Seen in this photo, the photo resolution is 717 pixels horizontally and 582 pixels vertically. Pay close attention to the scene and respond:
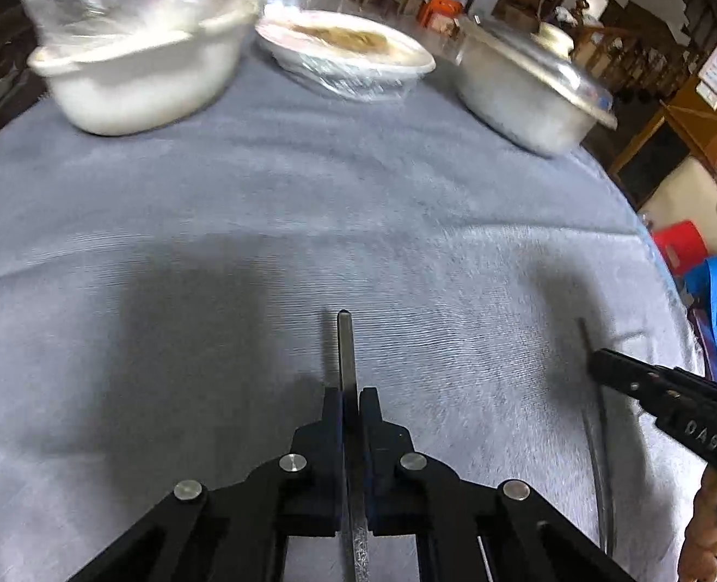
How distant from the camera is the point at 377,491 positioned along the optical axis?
69 millimetres

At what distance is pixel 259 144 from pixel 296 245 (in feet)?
0.293

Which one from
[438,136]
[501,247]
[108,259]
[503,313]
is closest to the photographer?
[108,259]

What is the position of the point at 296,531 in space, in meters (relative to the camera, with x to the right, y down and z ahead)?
(-0.014, 0.055, 0.062)

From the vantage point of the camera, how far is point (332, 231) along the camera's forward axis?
184mm

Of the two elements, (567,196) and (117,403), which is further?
(567,196)

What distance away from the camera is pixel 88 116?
0.516ft

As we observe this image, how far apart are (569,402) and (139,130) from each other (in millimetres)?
349

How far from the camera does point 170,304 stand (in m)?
0.139

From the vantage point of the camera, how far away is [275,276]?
0.528ft

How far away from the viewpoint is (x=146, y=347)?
4.97 inches

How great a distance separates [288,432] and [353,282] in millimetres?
81

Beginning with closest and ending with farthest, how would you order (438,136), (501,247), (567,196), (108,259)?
(108,259)
(501,247)
(438,136)
(567,196)

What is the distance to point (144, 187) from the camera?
166mm

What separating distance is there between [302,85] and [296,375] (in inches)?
10.10

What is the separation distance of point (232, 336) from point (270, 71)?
0.876ft

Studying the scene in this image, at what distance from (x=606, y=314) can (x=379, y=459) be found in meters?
0.257

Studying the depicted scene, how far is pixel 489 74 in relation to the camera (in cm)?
27.5

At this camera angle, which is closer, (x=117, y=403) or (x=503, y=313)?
(x=117, y=403)

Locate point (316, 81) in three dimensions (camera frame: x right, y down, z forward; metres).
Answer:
(-0.036, -0.194, 0.263)

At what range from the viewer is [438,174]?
0.787 ft

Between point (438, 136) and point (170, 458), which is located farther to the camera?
point (438, 136)

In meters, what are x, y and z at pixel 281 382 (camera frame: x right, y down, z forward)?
(-0.033, 0.039, 0.137)
